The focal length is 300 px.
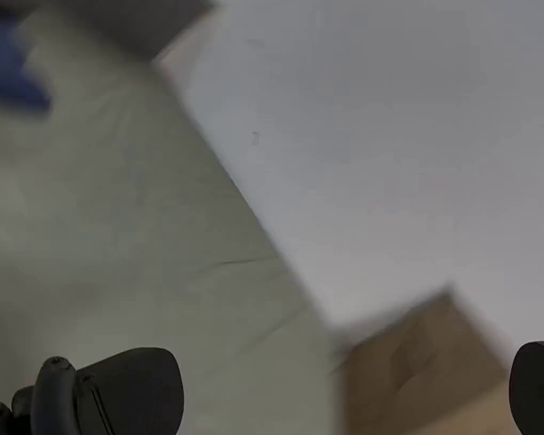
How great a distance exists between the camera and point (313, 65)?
107.8 cm

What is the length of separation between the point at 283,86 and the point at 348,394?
1.130m

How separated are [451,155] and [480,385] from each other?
0.818 m

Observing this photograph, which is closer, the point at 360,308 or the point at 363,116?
the point at 363,116

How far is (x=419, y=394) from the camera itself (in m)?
0.656

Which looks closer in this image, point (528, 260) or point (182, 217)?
point (182, 217)

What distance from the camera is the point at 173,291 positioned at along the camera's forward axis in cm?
56.1

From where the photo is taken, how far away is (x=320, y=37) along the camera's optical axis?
1.056 metres

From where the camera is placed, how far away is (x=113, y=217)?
51.3cm

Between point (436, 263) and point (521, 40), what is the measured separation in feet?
3.454

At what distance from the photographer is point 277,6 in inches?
42.43

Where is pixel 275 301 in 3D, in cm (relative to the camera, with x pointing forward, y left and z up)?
(94.7, -0.3, -26.4)

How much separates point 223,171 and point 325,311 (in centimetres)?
67.7

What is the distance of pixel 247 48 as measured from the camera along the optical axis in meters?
1.132

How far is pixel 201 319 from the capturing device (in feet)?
1.930

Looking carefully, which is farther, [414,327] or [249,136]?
[249,136]

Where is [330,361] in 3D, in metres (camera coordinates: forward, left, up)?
(1.065, -0.197, -0.549)

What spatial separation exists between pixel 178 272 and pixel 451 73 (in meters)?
1.150

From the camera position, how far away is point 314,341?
1.050 m

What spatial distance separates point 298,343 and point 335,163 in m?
0.652

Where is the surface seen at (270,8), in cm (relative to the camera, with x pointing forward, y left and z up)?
(108.5, 5.2, 86.7)
